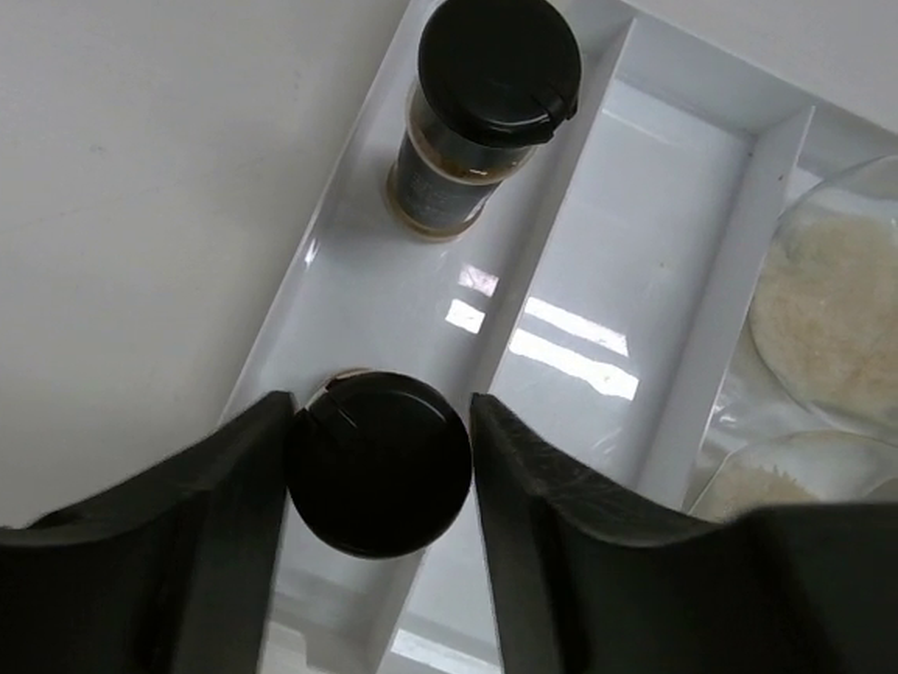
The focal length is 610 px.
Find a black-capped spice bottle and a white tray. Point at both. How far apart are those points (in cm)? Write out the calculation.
Black-capped spice bottle: pixel (377, 478), depth ≈ 13.0 cm
White tray: pixel (634, 221), depth ≈ 25.8 cm
Difference in the image plane ≈ 13.1 cm
Depth difference = 25.8 - 13.0 = 12.8 cm
Total distance = sqrt(difference in the image plane^2 + depth difference^2) = sqrt(13.1^2 + 12.8^2) = 18.3 cm
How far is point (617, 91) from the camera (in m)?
0.26
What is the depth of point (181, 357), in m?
0.23
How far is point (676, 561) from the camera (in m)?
0.04
